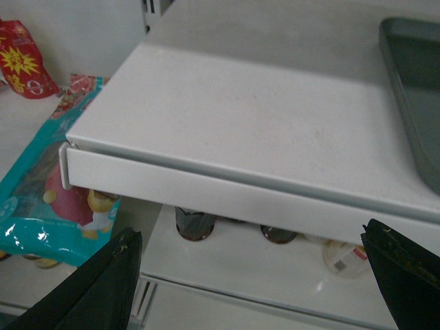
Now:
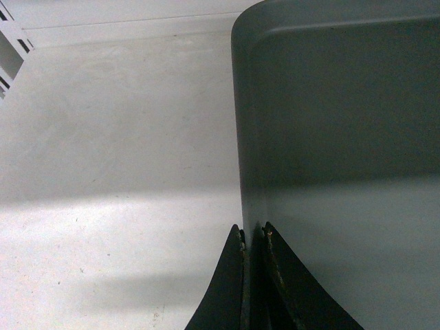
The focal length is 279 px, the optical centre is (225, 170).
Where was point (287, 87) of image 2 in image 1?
out of view
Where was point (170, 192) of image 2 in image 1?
[321, 74]
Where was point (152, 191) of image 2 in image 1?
[307, 70]
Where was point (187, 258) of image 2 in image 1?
[339, 110]
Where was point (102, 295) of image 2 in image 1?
[273, 113]
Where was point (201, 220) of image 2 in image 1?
[348, 93]
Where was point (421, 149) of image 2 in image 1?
out of view
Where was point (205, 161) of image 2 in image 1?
[348, 65]
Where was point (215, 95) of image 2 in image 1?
[352, 33]
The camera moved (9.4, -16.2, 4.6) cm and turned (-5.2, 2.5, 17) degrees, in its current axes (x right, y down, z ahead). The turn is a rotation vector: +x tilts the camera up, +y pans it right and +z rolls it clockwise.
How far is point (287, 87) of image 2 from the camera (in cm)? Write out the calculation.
Same point in image 1: out of view, so can't triangulate
Depth ≈ 14.9 cm
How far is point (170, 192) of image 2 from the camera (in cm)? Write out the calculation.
Same point in image 1: (321, 74)
Lens distortion: small
With the camera's turn undone = (321, 74) rotated by (5.2, -2.5, -17) degrees = (275, 23)
Shift in y = 23 - 192 = -169 px
Pixels from centre = 23 - 170 = -147 px
Depth = (focal length * move down - pixels from centre * move ahead) / shift = (279 * (-16.2) - (-147) * 4.6) / (-169) = (-4519.8 - (-676.2)) / (-169) = -3843.6 / (-169) = 22.7 cm
